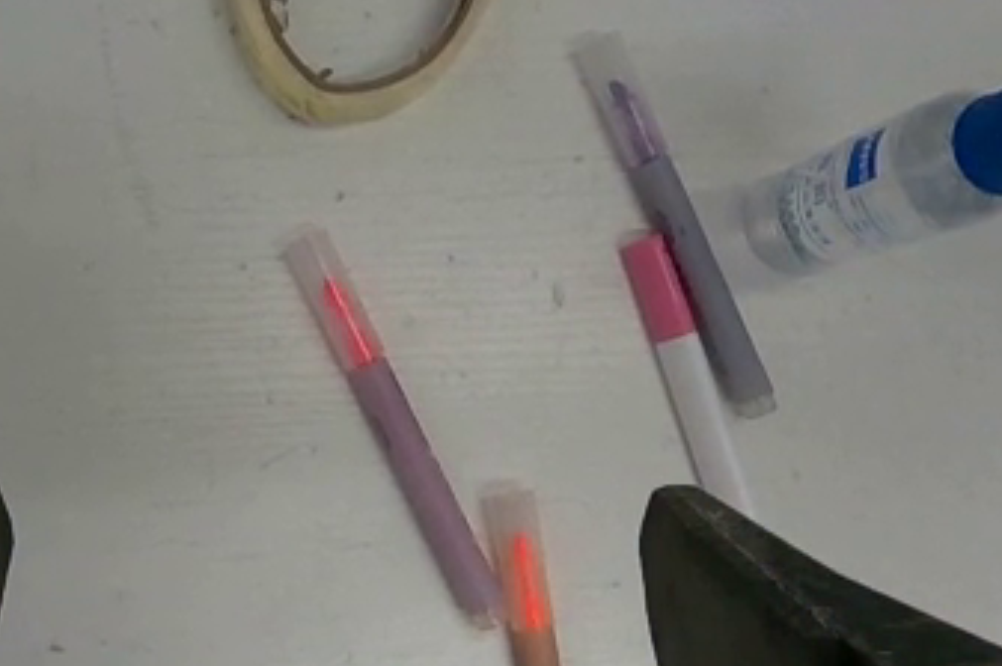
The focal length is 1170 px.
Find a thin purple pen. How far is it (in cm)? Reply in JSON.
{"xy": [319, 275], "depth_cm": 32.5}
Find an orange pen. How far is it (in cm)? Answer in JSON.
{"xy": [512, 521], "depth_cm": 32.9}
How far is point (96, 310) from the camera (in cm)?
32.0
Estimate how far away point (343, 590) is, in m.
0.324
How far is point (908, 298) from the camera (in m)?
0.356
